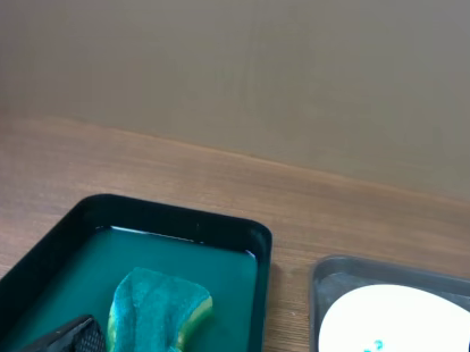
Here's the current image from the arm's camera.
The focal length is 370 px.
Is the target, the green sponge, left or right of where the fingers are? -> Left
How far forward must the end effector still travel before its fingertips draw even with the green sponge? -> 0.139 m
